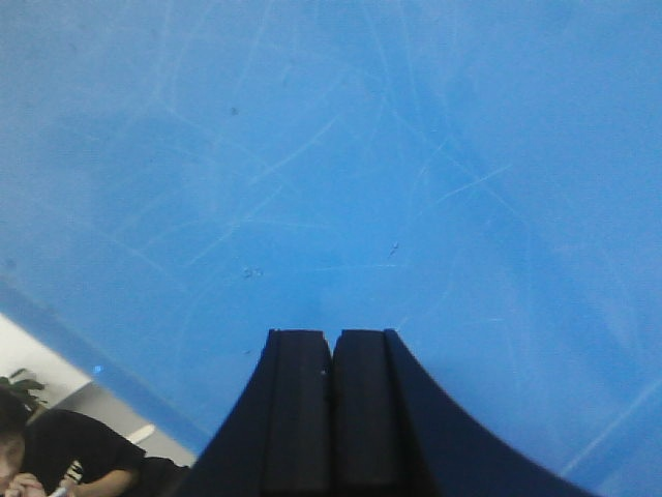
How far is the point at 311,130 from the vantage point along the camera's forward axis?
6.92 inches

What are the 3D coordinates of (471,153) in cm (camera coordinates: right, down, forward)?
(5.0, -2.8, 18.2)

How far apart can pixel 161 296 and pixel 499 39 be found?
147 millimetres

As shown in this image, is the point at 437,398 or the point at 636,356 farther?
the point at 636,356

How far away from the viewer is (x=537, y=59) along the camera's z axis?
176 millimetres

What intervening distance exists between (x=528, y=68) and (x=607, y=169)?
0.049 m

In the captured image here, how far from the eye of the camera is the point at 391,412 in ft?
0.292

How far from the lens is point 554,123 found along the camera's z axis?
0.183 m

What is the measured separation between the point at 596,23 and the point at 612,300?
0.105 m

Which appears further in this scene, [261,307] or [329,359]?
[261,307]

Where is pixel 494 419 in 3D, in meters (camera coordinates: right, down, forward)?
(0.069, 0.080, 0.218)

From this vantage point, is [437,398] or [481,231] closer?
[437,398]

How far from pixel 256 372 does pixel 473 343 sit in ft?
0.430

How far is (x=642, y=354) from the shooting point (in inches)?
8.44

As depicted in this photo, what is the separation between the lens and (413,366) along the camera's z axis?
9.8cm

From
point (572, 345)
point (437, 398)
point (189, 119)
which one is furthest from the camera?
point (572, 345)

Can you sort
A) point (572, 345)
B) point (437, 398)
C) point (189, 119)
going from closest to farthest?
point (437, 398) < point (189, 119) < point (572, 345)

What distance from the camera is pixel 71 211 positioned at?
175mm

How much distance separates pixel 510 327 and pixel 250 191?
0.115 metres

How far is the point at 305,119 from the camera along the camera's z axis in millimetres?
175

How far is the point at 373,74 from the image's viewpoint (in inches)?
6.78

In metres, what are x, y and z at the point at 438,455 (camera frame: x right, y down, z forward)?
(0.015, 0.031, 0.071)

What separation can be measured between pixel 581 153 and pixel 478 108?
4.3 cm
